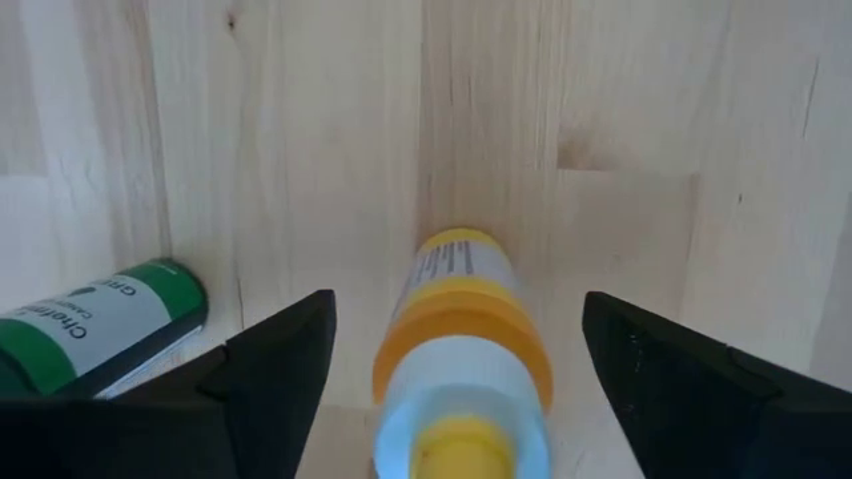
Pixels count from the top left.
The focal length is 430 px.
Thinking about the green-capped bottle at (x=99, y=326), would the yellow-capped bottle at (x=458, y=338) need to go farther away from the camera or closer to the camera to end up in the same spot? Farther.
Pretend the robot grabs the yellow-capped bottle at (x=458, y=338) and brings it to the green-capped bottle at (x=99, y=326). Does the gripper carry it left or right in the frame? Left.
